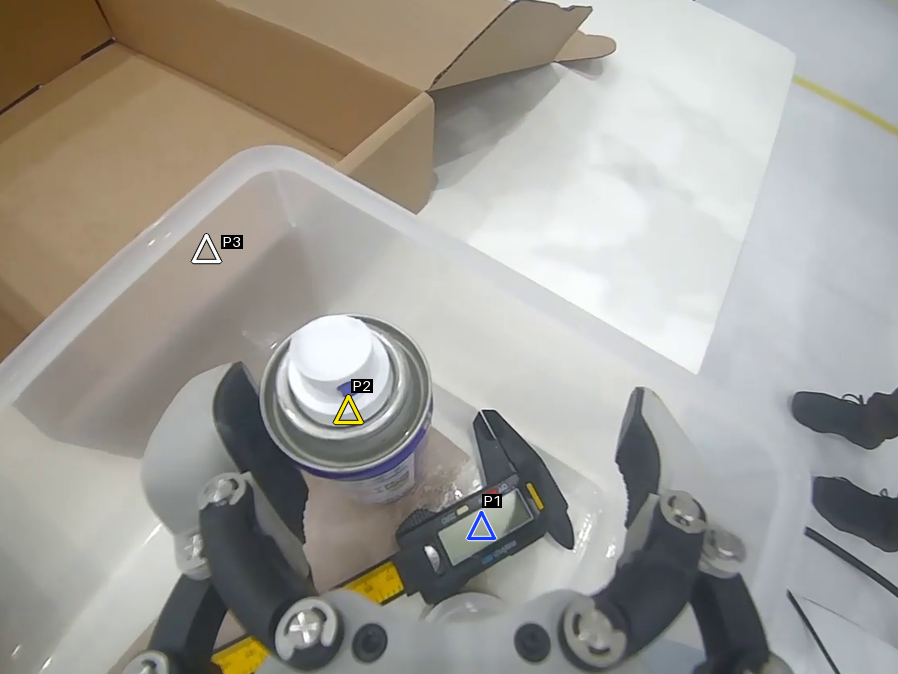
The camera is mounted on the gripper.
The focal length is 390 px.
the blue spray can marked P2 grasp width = 4.8 centimetres.
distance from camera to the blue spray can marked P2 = 9.4 centimetres.
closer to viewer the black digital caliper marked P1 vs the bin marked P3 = The bin.
